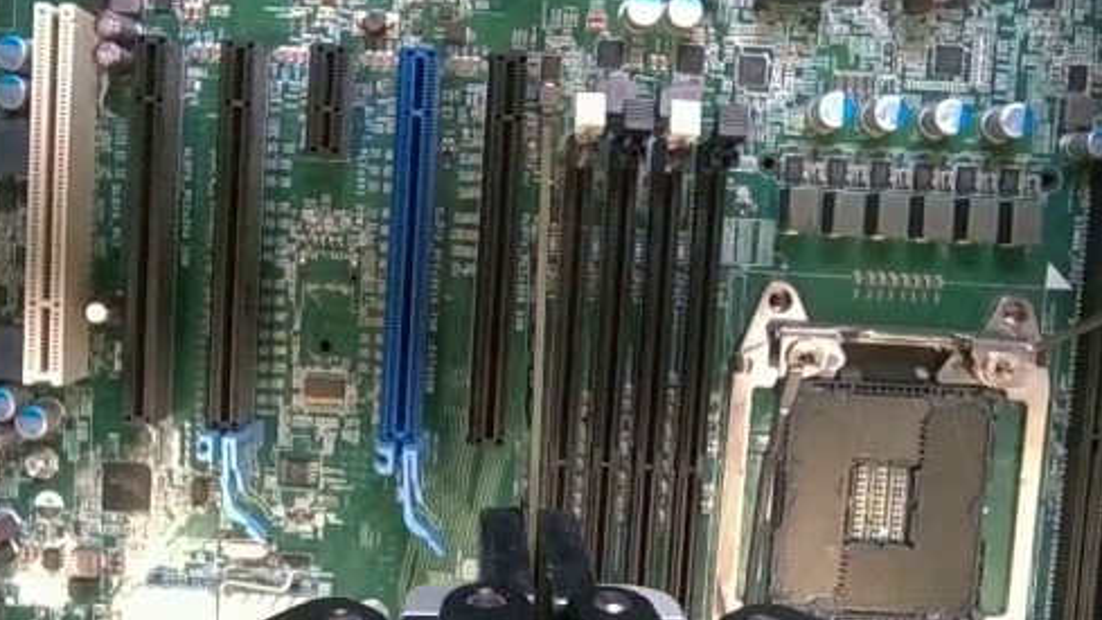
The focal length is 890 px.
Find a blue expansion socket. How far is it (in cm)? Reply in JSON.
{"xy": [402, 443], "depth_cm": 20.3}
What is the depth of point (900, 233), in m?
0.201
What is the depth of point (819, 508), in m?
0.211
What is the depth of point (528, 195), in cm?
20.9
